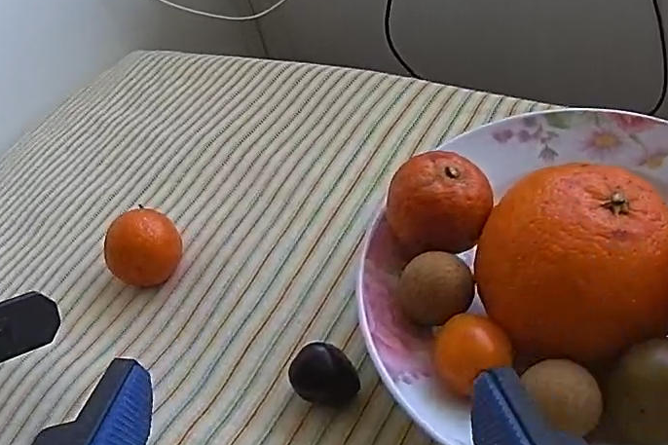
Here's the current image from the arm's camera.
Against the dark fruit at pixel (x=323, y=373), is the floral plate at pixel (x=604, y=131) positioned right or left in this shot?
(A) left
(B) right
B
If the small orange fruit at pixel (x=470, y=353) marks the destination, how far should the mandarin at pixel (x=440, y=202) travel left/right, up/down and forward/back as the camera sees it?
(A) 0.3 cm right, 4.5 cm up and 3.1 cm back
(B) 0.3 cm right, 4.5 cm down and 3.1 cm back
B
Does the width of the dark fruit at pixel (x=323, y=373) exceed 5 cm?
(A) No
(B) Yes
A
